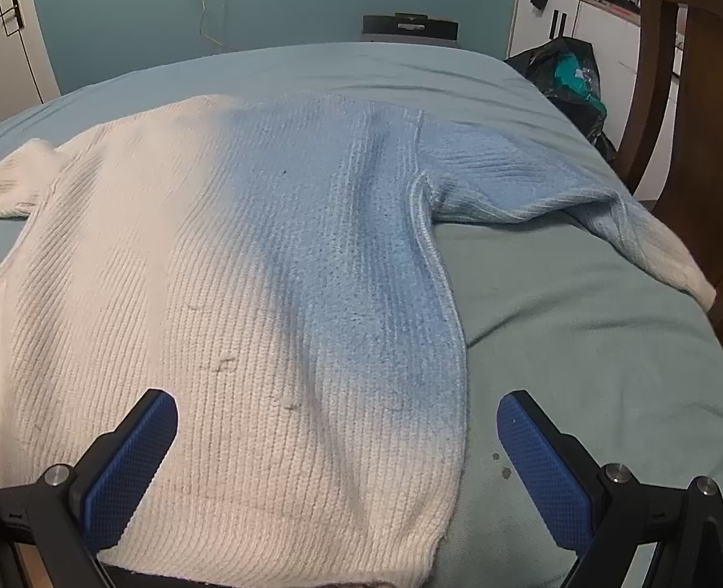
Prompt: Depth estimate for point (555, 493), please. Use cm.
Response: approx. 7.5 centimeters

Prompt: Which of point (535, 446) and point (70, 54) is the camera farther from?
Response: point (70, 54)

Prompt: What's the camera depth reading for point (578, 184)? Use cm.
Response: approx. 36.0 centimeters

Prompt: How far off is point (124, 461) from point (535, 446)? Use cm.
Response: approx. 10.5 centimeters

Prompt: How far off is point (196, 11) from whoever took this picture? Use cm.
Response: approx. 136.9 centimeters

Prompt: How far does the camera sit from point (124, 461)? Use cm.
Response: approx. 7.2 centimeters

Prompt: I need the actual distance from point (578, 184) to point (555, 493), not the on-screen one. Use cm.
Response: approx. 38.6 centimeters

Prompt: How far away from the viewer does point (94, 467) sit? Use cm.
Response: approx. 6.4 centimeters

